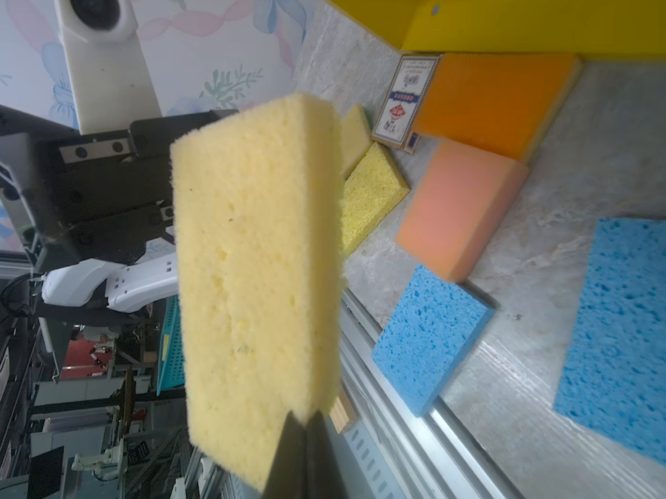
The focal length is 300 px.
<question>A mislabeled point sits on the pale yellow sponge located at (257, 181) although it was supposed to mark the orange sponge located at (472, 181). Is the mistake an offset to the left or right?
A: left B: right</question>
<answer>A: left</answer>
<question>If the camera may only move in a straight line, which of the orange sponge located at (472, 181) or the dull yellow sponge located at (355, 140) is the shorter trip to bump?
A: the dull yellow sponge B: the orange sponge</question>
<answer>B: the orange sponge</answer>
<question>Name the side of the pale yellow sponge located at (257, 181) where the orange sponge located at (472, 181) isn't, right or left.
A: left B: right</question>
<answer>A: left</answer>
